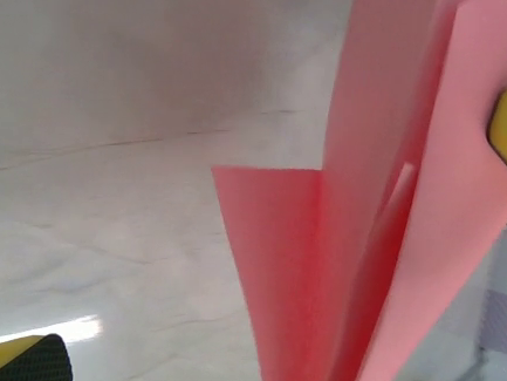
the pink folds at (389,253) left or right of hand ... Right.
